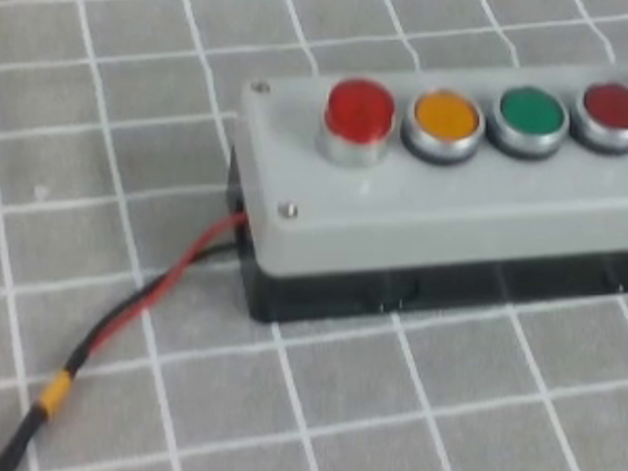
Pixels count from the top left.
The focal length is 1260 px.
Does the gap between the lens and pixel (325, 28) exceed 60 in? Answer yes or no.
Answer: no
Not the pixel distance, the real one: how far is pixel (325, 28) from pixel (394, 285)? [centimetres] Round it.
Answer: 16 cm
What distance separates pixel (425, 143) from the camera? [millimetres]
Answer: 450 mm
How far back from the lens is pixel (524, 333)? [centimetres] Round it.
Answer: 50 cm
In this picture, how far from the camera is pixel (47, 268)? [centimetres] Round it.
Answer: 49 cm
